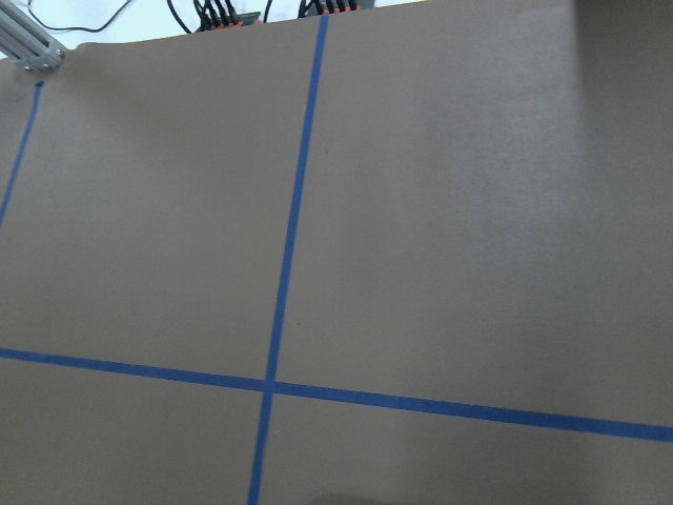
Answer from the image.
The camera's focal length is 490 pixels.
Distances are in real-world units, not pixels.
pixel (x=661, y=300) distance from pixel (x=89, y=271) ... 52 centimetres.
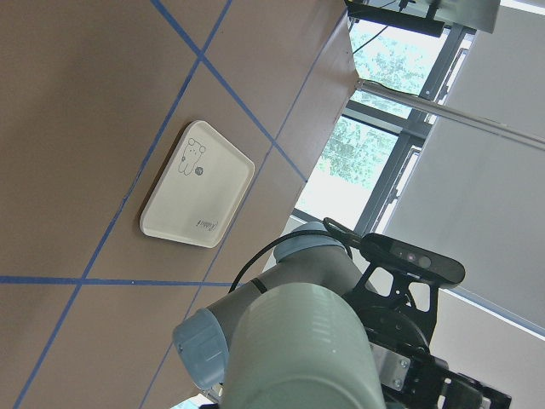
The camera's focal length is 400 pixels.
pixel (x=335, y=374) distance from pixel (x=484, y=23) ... 123 centimetres.
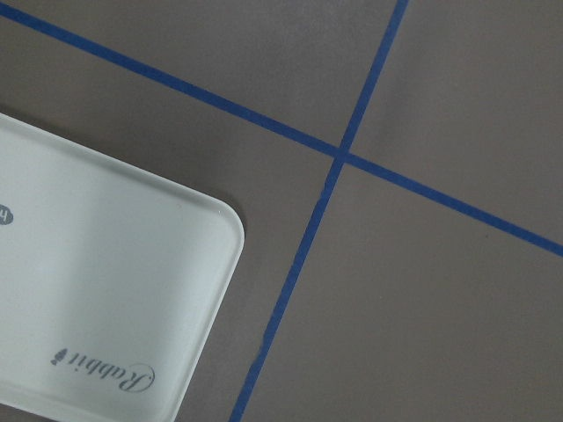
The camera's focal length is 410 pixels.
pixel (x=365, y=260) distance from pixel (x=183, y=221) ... 17 centimetres.
